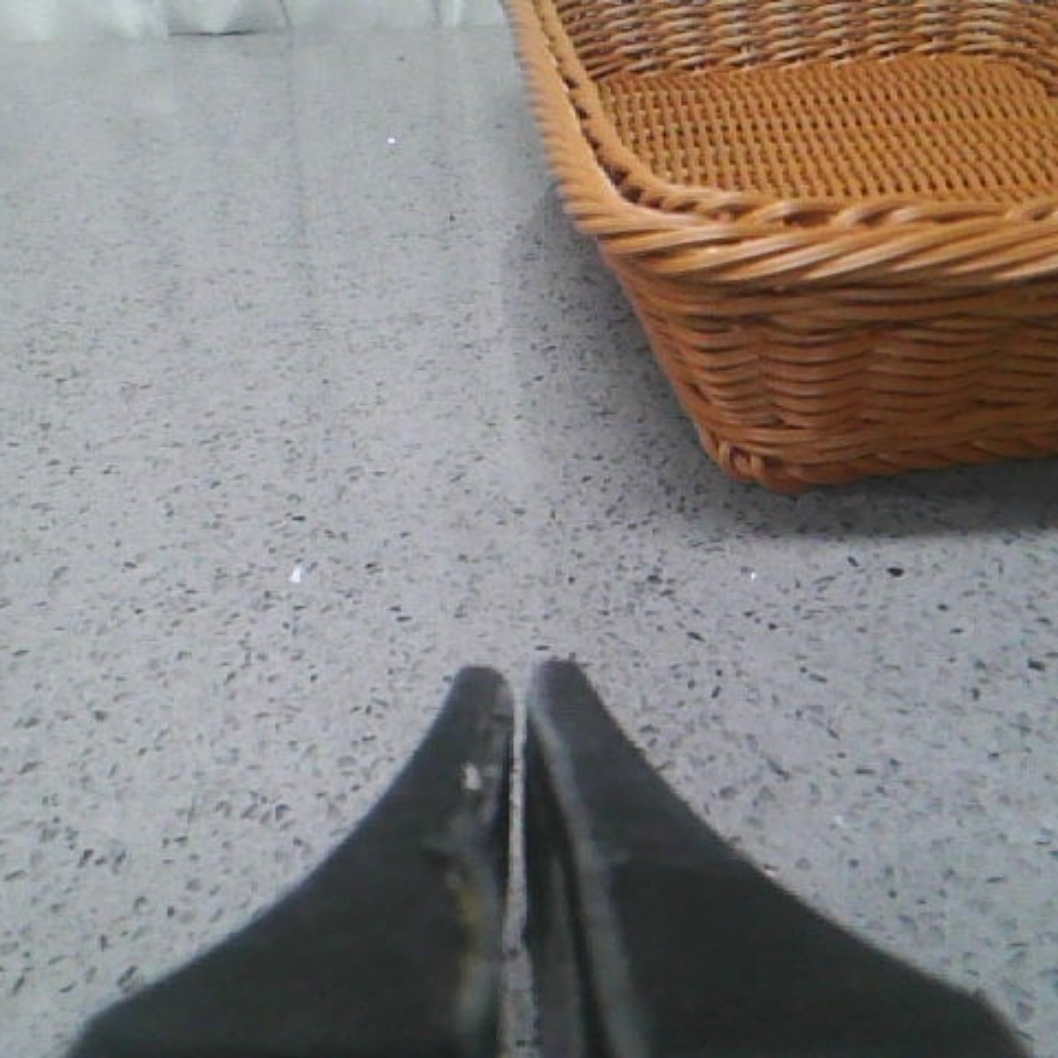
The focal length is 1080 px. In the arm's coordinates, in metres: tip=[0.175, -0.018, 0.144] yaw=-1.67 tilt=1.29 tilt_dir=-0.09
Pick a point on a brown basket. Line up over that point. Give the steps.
Brown basket: pixel (902, 232)
Spot straight below the gripper: (505, 989)
Error right in the picture: about 0.059 m
Error up in the picture: about 0.081 m
Picture right, in the arm's axes = (cos(yaw), sin(yaw)) = (cos(-1.67), sin(-1.67)) = (-0.099, -0.995)
Picture up, in the arm's axes = (-sin(yaw), cos(yaw)) = (0.995, -0.099)
Move = error right * picture right + error up * picture up = 0.059 * (-0.099, -0.995) + 0.081 * (0.995, -0.099) = (0.075, -0.067) m
Goal = tip + move = (0.175, -0.018) + (0.075, -0.067) = (0.250, -0.085) m
Length of the move = sqrt(0.075^2 + (-0.067)^2) = 0.101 m
Lined up before the move (within 0.02 m)? 0.101 >= 0.02, so no
